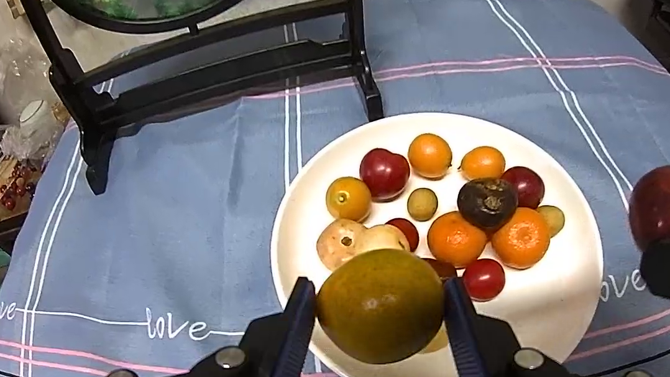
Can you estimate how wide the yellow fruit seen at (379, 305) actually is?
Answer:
1.5 in
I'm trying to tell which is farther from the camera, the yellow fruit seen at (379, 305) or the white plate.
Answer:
The white plate
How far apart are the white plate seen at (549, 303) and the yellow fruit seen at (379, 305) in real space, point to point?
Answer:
8.3 in
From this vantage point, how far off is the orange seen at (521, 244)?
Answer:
10.3 in
